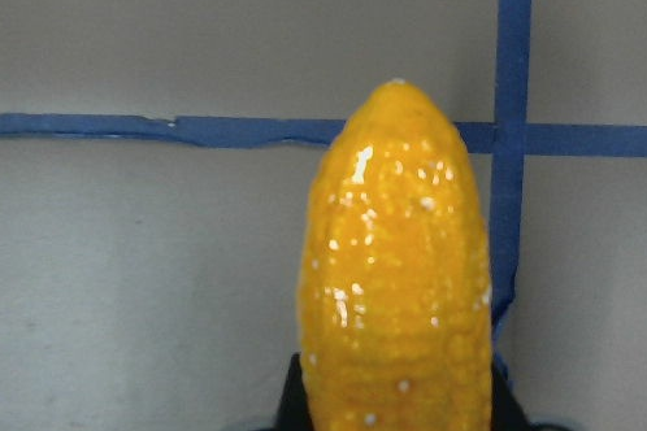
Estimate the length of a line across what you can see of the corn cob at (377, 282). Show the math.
Actual size ≈ 4.1 cm
Endpoints: (300, 282), (490, 282)
Size in the image = 490 - 300 = 190 px
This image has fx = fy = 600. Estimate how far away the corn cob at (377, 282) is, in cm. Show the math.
Depth = focal length · actual size / size in the image = 600 · 4.1 / 190 = 12.9 cm
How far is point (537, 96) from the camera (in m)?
0.175
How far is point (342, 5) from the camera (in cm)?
17.4
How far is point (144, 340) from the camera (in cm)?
19.1
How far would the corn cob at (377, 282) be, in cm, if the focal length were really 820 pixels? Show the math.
Depth = focal length · actual size / size in the image = 820 · 4.1 / 190 = 17.7 cm
